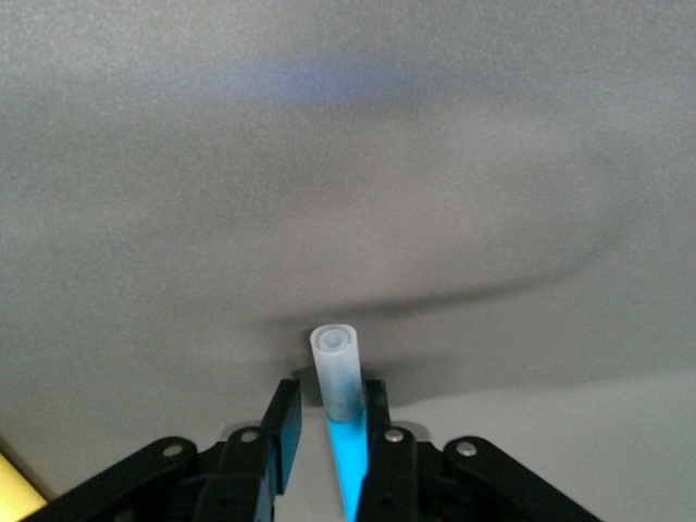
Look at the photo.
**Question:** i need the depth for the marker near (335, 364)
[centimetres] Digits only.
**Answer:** 13.6

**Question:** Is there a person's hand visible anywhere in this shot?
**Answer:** No, there isn't one.

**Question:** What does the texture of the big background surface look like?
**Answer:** It looks grey and finely speckled, with soft shadows across it.

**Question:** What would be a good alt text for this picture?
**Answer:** A black robotic gripper around a blue and white cylindrical object above a plain grey surface.

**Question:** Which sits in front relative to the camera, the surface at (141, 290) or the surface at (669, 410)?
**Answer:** surface at (141, 290)

